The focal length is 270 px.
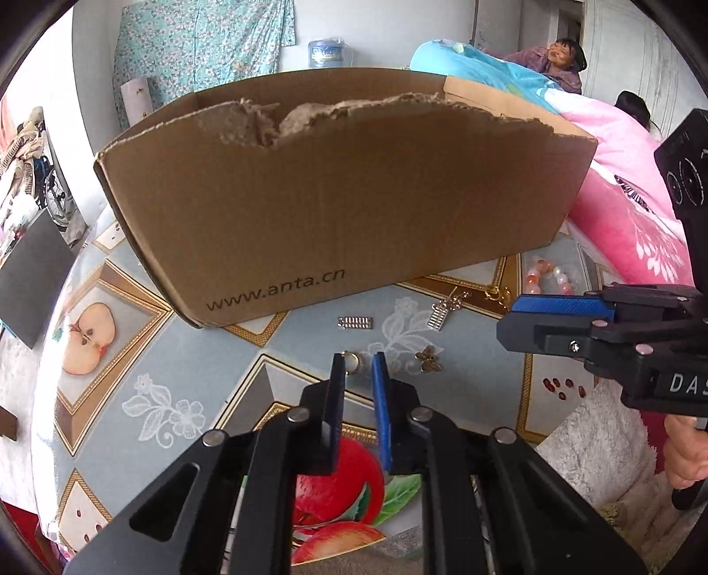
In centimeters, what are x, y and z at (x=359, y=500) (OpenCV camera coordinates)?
(0.3, 9.0, 9.7)

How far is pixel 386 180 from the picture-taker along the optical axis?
110 millimetres

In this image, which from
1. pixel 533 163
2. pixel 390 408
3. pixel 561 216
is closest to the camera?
pixel 390 408

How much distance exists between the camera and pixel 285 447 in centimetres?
6.4

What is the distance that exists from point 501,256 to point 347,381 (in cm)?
15.5

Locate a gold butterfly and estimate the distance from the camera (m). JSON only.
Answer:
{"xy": [428, 359], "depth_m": 0.142}

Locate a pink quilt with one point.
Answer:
(629,212)

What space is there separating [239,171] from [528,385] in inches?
7.07

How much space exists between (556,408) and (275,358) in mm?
168

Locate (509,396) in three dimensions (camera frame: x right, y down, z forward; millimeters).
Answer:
(87, 55, 127)

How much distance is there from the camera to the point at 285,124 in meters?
0.081

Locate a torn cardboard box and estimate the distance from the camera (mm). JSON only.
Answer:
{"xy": [345, 199], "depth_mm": 112}

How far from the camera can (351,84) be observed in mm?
239

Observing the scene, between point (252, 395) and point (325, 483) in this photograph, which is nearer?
point (325, 483)

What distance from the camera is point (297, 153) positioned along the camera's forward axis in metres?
0.088

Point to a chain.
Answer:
(443, 312)

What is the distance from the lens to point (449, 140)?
0.098m

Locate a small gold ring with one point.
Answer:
(352,363)

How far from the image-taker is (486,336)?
0.152m

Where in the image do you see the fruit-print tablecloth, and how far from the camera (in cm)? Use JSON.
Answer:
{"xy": [213, 367], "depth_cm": 13.6}

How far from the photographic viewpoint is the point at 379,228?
131 millimetres

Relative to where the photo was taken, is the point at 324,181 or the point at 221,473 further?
the point at 324,181
